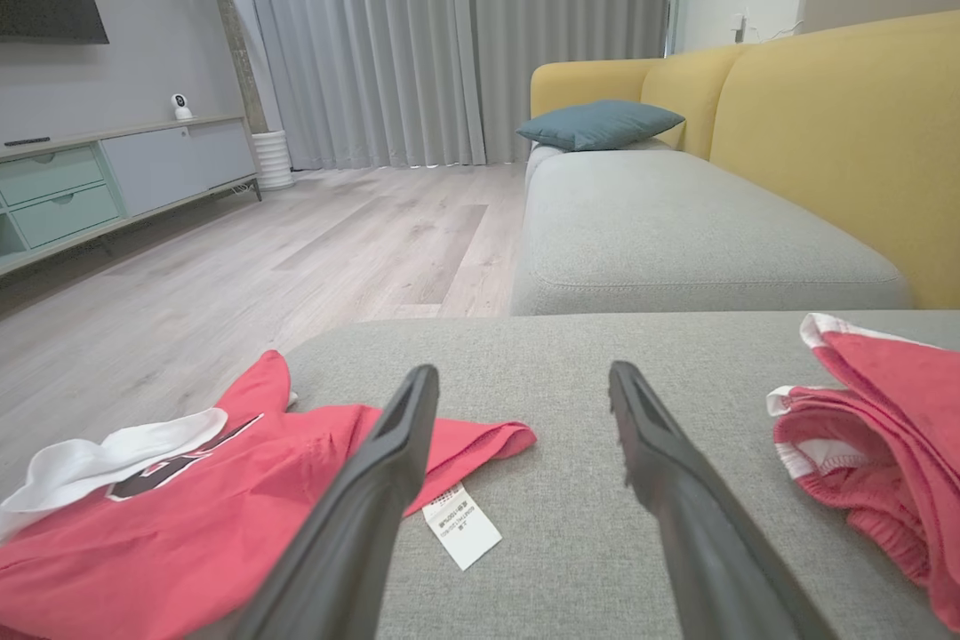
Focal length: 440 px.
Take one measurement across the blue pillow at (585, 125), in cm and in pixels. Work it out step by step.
Actual size ≈ 65.2 cm
Opposite edges: (517, 129), (683, 120)
Apparent size = √((683 − 517)² + (129 − 120)²) = 166 px
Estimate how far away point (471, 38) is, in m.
3.141
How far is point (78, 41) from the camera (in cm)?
179.6
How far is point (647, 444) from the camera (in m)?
0.080
